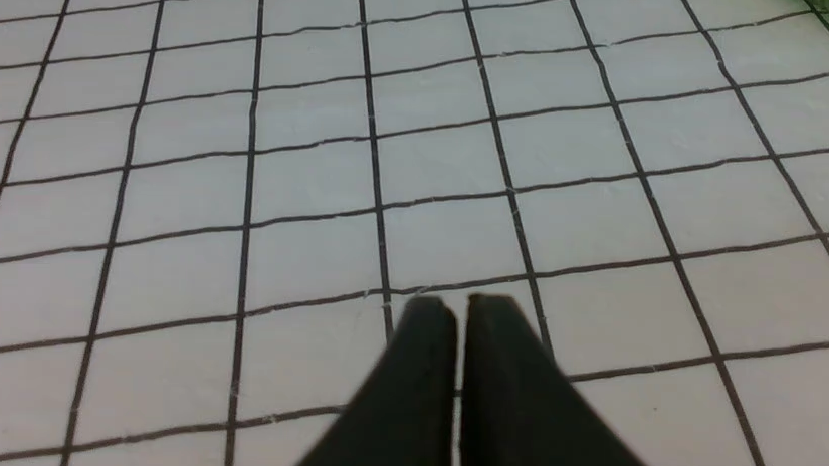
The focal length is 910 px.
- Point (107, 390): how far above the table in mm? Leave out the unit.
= 0
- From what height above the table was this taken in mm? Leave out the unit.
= 248
